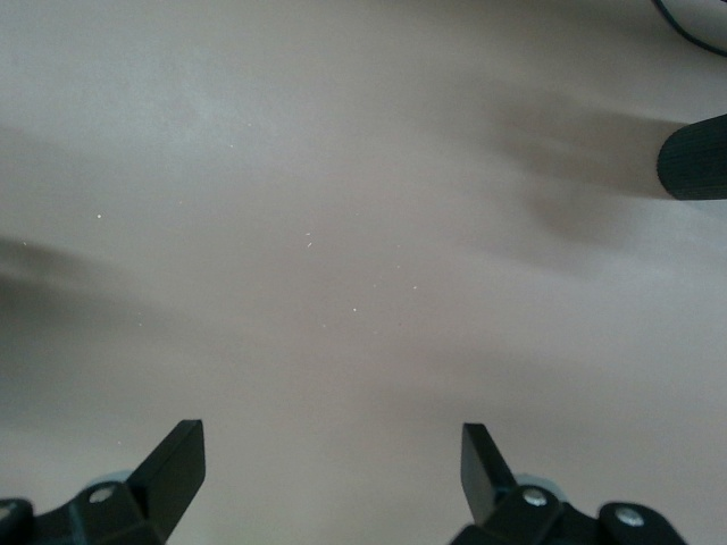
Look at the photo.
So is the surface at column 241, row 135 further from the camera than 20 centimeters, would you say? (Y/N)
Y
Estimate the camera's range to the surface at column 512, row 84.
About 54.3 centimeters
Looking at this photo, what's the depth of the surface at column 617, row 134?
About 55.4 centimeters
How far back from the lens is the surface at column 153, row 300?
About 57.0 centimeters
